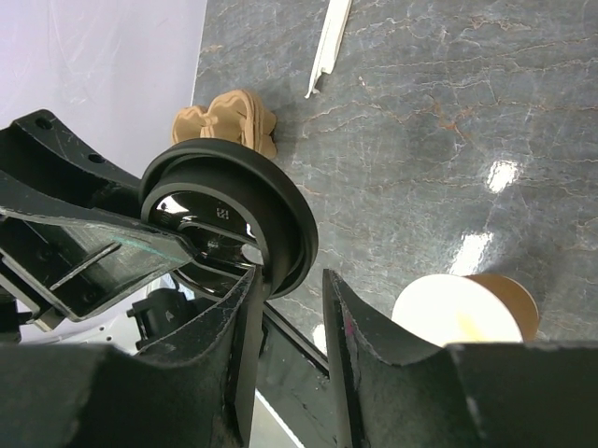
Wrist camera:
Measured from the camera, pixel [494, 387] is 32 mm away.
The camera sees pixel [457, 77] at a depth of 317 mm.
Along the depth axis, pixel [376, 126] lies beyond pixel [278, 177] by 232 mm.
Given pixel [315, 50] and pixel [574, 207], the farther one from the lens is pixel [315, 50].
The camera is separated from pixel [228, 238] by 164 mm.
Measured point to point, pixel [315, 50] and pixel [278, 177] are 345 mm apart.
